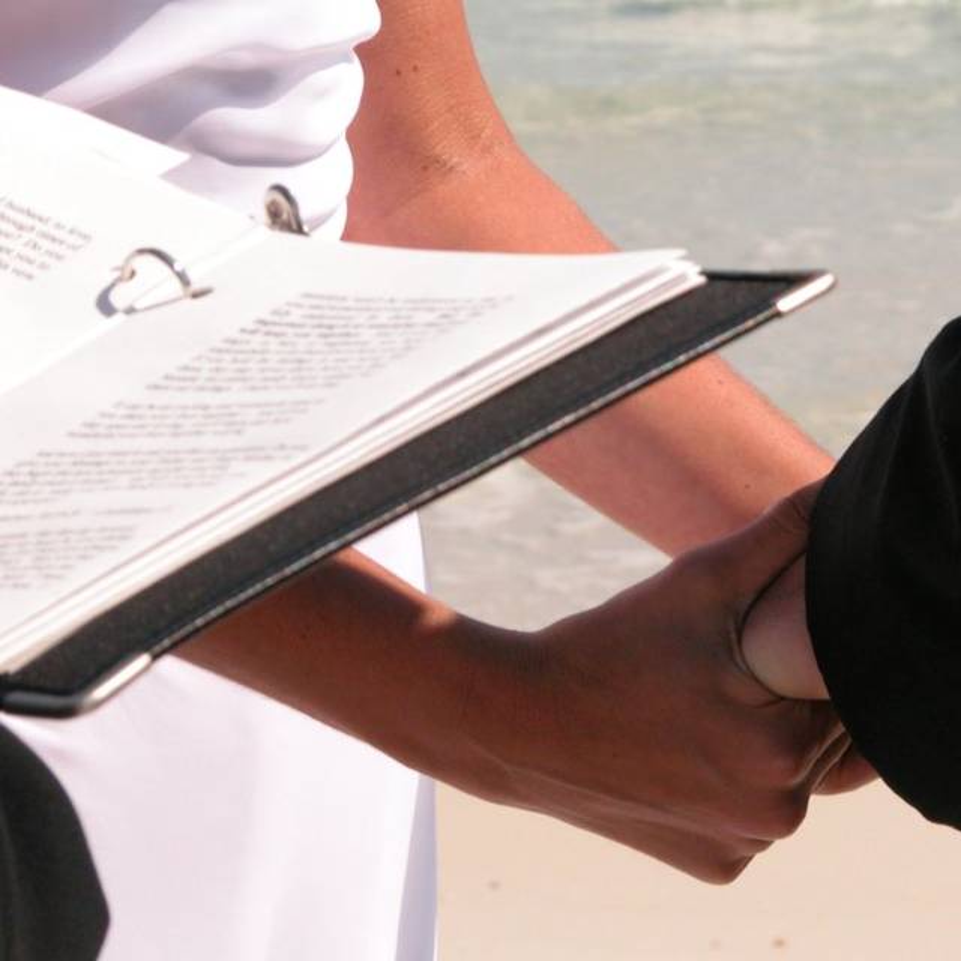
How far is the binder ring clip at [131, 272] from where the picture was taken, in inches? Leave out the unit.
40.9
